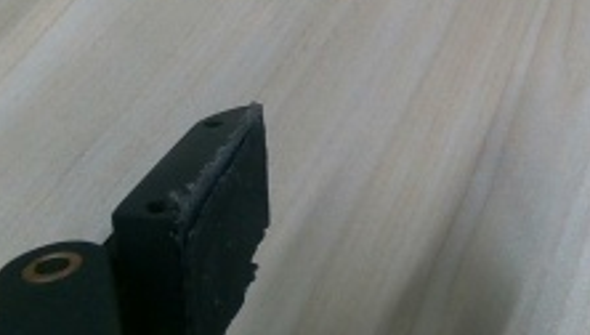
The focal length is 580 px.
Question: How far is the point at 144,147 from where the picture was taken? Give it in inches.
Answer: approximately 5 inches

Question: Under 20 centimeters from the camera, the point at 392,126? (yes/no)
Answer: yes

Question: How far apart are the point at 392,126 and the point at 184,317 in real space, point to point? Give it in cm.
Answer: approximately 8 centimeters

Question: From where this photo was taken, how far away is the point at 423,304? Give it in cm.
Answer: approximately 12 centimeters

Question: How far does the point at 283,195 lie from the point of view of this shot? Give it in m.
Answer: approximately 0.13 meters

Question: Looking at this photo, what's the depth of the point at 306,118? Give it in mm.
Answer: approximately 137 millimeters

